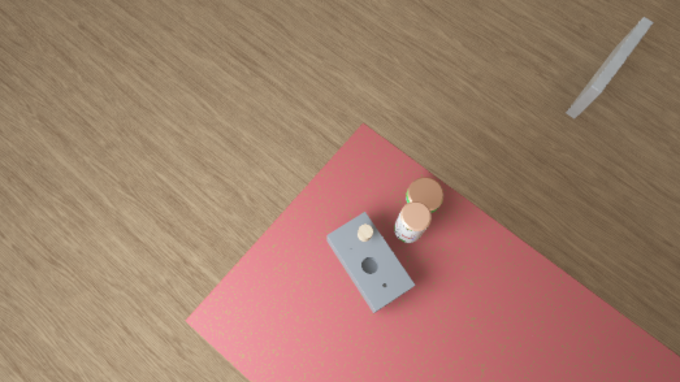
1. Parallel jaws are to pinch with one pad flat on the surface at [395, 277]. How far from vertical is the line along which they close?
0°.
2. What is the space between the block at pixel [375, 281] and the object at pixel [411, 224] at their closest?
1.7in.
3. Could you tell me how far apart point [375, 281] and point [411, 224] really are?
5.7in.
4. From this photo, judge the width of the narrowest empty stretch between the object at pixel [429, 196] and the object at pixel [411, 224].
0.5in.
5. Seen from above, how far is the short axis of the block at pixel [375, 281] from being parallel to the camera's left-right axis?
34°.
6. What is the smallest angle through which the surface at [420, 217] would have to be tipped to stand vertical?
89°.
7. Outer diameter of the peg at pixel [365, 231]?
1.2in.
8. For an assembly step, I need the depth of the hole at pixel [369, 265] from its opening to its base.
0.9in.
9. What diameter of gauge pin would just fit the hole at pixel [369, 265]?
1.5in.
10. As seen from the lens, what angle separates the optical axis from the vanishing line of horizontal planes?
71°.
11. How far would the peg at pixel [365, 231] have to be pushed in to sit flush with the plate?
1.2in.
